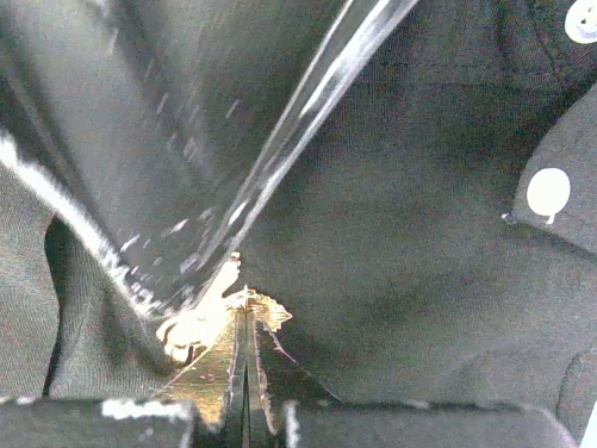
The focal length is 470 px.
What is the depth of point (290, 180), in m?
0.139
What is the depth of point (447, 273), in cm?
14.0
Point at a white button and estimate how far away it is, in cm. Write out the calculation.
Position in the image: (548, 192)
Opposite edges: (533, 211), (563, 171)
Size in pixels = √((563 − 533)² + (211 − 171)²) = 50 px
Actual size ≈ 1.3 cm
Distance from the camera = focal length × actual size / size in pixels = 470 × 1.3 / 50 = 12.2 cm
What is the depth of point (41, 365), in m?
0.150
